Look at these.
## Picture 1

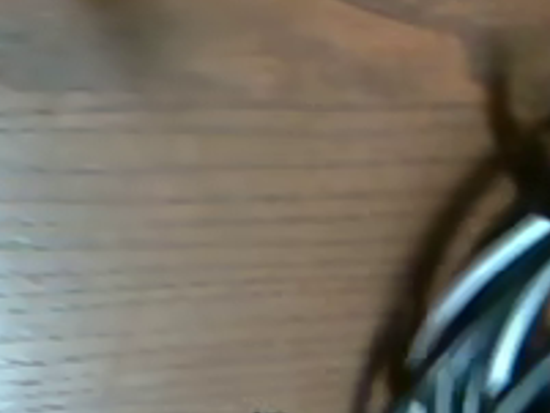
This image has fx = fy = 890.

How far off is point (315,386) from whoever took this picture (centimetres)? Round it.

18 centimeters

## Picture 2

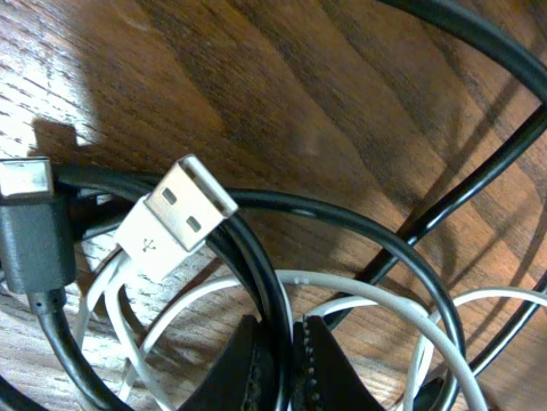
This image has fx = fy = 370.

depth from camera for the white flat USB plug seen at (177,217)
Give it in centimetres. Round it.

7 centimeters

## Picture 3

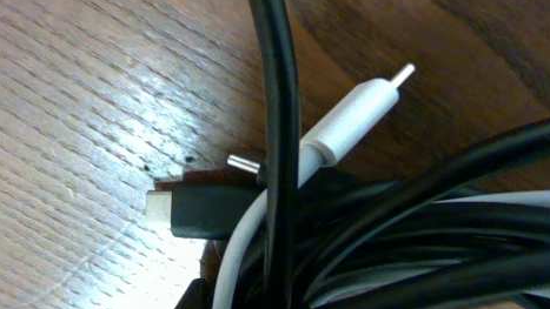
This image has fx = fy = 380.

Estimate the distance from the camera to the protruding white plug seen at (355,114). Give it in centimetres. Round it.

7 centimeters

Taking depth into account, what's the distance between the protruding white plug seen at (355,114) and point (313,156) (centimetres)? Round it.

1 centimeter

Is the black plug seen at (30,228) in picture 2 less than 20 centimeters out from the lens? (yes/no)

yes

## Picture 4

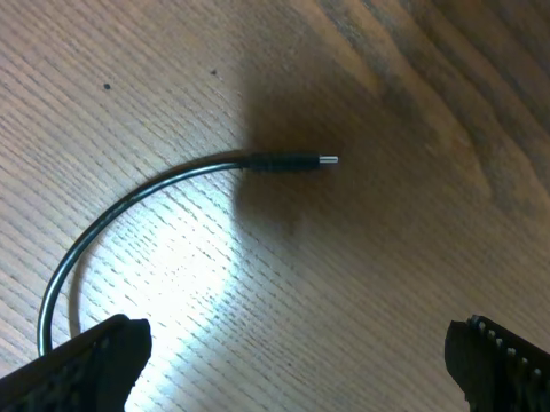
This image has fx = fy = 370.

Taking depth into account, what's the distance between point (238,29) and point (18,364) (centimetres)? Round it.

17 centimeters

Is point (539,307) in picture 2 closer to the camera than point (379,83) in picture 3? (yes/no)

no

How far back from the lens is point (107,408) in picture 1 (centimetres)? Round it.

15 centimeters

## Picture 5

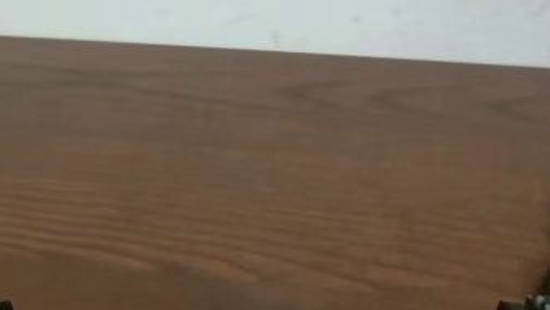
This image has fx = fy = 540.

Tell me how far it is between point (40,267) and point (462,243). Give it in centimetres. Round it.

27 centimeters

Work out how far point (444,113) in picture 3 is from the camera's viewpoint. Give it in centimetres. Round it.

8 centimeters

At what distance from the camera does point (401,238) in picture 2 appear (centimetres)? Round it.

11 centimeters

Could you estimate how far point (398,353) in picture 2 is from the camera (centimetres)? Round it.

14 centimeters

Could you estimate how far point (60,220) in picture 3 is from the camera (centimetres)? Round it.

9 centimeters

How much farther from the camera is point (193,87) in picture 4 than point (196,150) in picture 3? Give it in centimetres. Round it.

6 centimeters

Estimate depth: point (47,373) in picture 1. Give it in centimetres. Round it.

14 centimeters

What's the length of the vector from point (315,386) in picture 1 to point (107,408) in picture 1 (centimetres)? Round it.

4 centimeters

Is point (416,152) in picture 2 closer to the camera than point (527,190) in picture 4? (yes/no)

yes

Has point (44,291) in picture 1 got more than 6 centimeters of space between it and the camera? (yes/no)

yes

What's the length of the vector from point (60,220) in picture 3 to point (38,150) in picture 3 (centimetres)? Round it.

2 centimeters

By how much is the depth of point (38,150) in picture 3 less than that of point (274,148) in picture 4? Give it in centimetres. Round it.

6 centimeters

